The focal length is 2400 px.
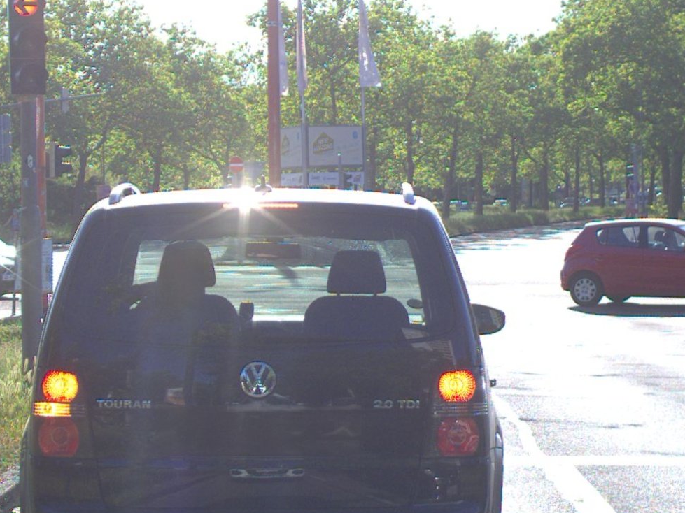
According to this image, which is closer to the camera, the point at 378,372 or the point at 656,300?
the point at 378,372

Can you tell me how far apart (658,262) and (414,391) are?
3312 cm

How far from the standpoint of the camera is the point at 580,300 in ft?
136

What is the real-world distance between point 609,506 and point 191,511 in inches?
201

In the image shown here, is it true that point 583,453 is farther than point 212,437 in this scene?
Yes

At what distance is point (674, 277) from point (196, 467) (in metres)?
33.1

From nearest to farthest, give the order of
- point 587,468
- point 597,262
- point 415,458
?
1. point 415,458
2. point 587,468
3. point 597,262

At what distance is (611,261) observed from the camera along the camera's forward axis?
41.1 m

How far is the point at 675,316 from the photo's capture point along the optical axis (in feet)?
123

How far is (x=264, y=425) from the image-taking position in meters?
8.02

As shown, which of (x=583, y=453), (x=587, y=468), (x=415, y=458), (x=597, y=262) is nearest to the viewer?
(x=415, y=458)

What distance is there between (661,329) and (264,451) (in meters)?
26.2

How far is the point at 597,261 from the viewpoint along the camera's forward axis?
135ft

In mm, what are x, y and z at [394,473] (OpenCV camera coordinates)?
(174, 722, 8026)

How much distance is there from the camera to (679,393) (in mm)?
21006

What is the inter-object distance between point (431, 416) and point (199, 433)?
2.78 feet

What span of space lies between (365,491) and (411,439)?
237 mm

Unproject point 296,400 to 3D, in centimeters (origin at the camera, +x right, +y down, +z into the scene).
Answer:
(-15, 48, 798)

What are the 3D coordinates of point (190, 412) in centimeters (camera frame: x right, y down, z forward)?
(-51, 52, 801)

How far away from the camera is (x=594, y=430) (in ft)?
56.6

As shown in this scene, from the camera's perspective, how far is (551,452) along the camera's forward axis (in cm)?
1561

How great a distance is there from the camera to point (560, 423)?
17966 millimetres

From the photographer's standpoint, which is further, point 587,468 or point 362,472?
point 587,468
